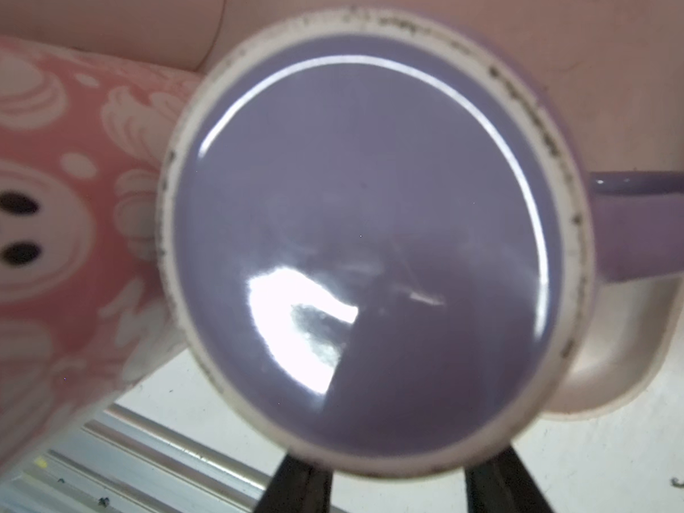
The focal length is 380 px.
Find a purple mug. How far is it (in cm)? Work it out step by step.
Position in the image: (313, 264)
Opposite edges: (173, 134), (575, 351)
Size in pixels = √((575 - 173)² + (351 - 134)²) = 457 px
True size ≈ 7.2 cm
Distance from the camera = focal length · true size / size in pixels = 380 · 7.2 / 457 = 6.0 cm
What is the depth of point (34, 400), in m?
0.06
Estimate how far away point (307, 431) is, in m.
0.07
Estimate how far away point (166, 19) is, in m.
0.13
